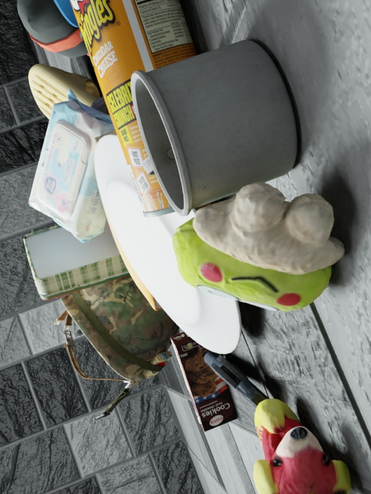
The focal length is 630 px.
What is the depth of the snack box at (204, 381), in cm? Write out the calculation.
Edges: (181, 331), (217, 427)
Physical size ≈ 14.2 cm
Size in the image = √((217 - 181)² + (427 - 331)²) = 103 px
Depth = focal length · physical size / size in the image = 630 · 14.2 / 103 = 86.9 cm
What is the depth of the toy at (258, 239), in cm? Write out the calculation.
Edges: (172, 246), (342, 246)
Physical size ≈ 9.3 cm
Size in the image = 342 - 172 = 170 px
Depth = focal length · physical size / size in the image = 630 · 9.3 / 170 = 34.5 cm
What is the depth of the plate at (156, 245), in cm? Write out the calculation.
Edges: (103, 136), (221, 354)
Physical size ≈ 24.3 cm
Size in the image = √((221 - 103)² + (354 - 136)²) = 248 px
Depth = focal length · physical size / size in the image = 630 · 24.3 / 248 = 61.7 cm
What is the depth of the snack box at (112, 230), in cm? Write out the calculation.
Edges: (94, 139), (153, 309)
Physical size ≈ 22.6 cm
Size in the image = √((153 - 94)² + (309 - 139)²) = 180 px
Depth = focal length · physical size / size in the image = 630 · 22.6 / 180 = 79.1 cm
